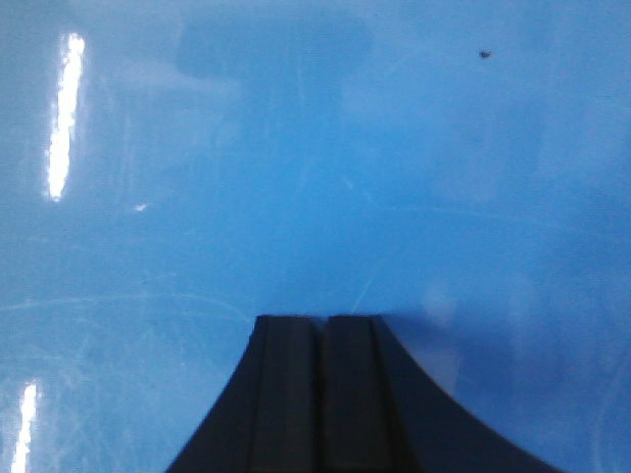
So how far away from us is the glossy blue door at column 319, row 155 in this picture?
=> The camera is 11.3 cm from the glossy blue door at column 319, row 155.
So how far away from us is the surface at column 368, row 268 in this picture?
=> The camera is 11.6 cm from the surface at column 368, row 268.
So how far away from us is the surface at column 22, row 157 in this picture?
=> The camera is 11.2 cm from the surface at column 22, row 157.
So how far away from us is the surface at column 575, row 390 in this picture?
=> The camera is 12.1 cm from the surface at column 575, row 390.
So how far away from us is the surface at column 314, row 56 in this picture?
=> The camera is 11.0 cm from the surface at column 314, row 56.
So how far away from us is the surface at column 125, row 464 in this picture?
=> The camera is 12.3 cm from the surface at column 125, row 464.
